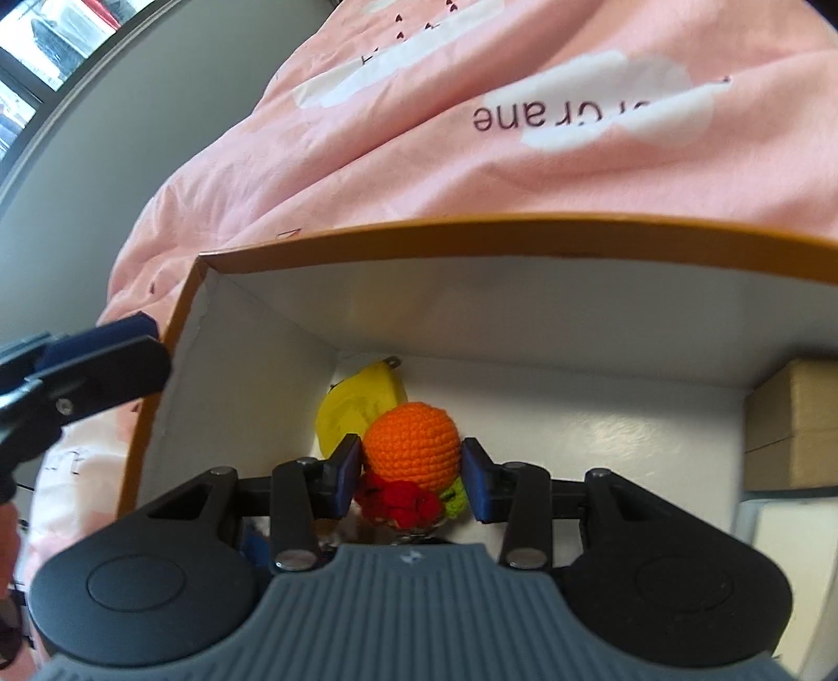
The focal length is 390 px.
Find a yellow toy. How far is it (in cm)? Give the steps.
Position in the image: (356, 406)
Edges: (314, 431), (401, 380)
Size in the image = √((401 − 314)² + (431 − 380)²) = 101 px
Actual size ≈ 5.5 cm
Distance = focal length × actual size / size in the image = 390 × 5.5 / 101 = 21.2 cm
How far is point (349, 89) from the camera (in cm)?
27.6
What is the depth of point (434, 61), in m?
0.218
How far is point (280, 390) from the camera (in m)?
0.200
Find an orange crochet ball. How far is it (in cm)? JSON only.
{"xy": [411, 443], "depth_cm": 13.4}
